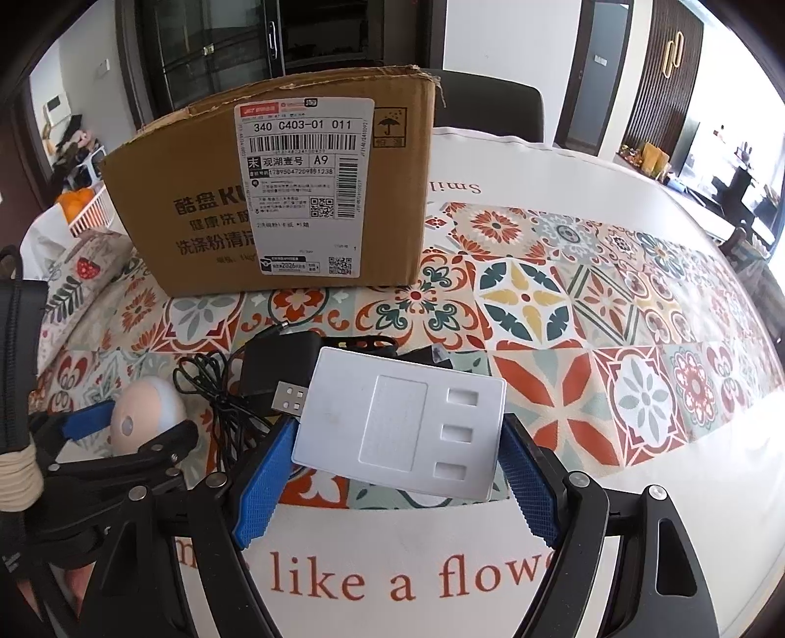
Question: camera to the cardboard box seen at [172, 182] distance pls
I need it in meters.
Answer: Depth: 0.134 m.

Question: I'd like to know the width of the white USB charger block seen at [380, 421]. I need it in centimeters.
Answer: Something like 4.7 cm.

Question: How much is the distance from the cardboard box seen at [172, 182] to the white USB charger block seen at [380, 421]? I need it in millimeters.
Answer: Roughly 190 mm.

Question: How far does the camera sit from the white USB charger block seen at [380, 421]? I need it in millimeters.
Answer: 107 mm from the camera.

